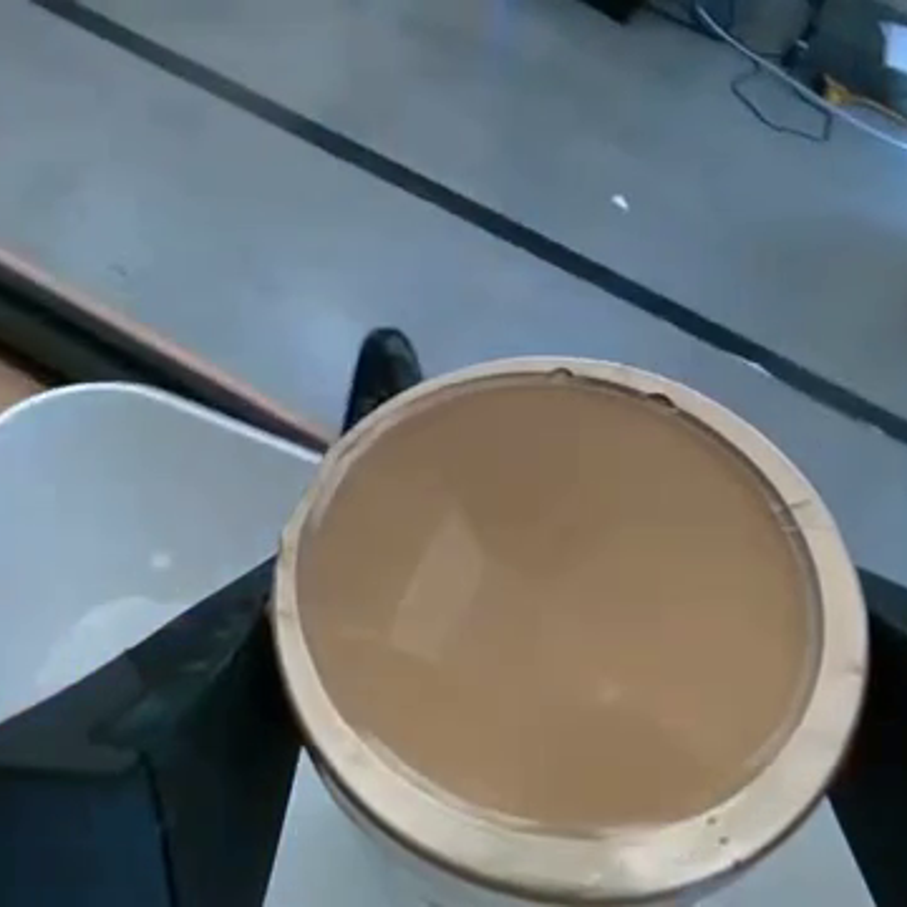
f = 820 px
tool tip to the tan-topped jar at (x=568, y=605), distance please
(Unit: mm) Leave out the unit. 27
